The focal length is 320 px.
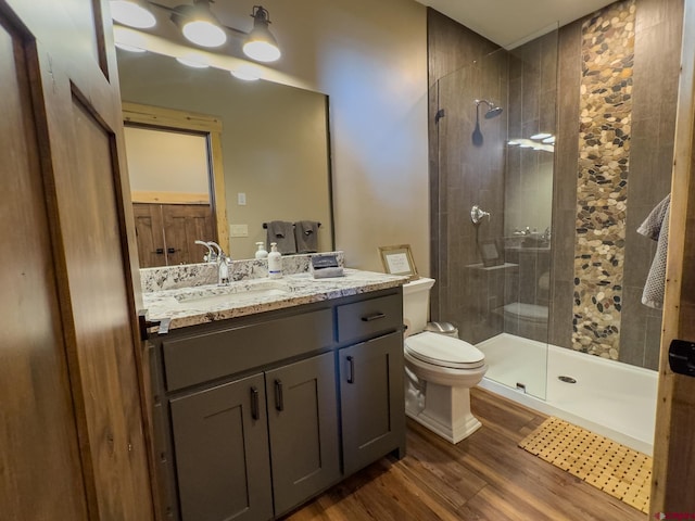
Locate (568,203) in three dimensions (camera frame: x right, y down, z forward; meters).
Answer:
(1.76, -0.45, 2.57)

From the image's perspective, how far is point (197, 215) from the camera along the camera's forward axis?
156 centimetres

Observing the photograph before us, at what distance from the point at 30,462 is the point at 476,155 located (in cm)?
293

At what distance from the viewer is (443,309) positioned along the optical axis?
2.57 m

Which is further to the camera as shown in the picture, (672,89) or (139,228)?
(672,89)

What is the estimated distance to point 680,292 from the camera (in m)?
0.72

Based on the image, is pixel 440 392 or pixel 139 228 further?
pixel 440 392

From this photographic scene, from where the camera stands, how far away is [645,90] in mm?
2139

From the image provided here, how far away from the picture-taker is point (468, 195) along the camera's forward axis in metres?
2.64

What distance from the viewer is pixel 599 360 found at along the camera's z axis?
2445mm

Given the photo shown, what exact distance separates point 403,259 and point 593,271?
1503mm

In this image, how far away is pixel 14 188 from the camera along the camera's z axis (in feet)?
0.95

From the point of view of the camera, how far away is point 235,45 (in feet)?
5.22

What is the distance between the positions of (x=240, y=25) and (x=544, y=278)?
8.88 ft

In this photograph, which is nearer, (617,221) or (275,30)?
(275,30)

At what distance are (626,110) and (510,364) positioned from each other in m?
1.98

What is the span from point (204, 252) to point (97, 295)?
3.89 ft

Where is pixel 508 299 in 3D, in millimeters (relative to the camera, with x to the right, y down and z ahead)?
(1428, 341, 2857)

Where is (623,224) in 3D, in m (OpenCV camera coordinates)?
(1.97, -0.26, 2.30)

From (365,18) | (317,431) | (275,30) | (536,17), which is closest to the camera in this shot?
(317,431)

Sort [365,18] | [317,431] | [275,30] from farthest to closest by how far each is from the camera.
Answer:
[365,18] > [275,30] > [317,431]

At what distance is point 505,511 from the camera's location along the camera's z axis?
1.33m

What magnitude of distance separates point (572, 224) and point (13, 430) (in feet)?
10.2
